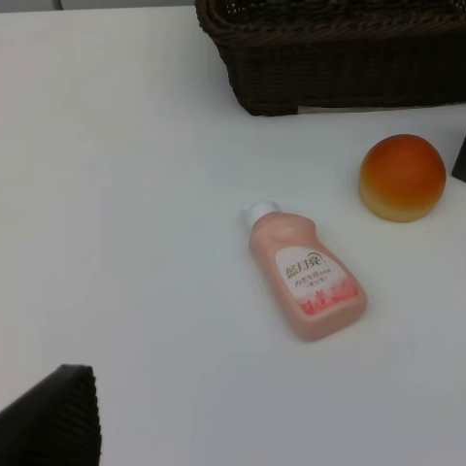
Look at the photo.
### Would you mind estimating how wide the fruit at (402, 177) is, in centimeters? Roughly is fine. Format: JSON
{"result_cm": 7}

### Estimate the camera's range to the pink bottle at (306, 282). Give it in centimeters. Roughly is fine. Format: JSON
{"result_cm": 41}

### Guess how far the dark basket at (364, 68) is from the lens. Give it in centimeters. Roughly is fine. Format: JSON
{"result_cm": 51}

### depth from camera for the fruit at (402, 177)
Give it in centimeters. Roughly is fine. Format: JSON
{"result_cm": 45}

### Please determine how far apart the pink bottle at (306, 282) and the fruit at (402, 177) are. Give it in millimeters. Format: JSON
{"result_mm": 114}

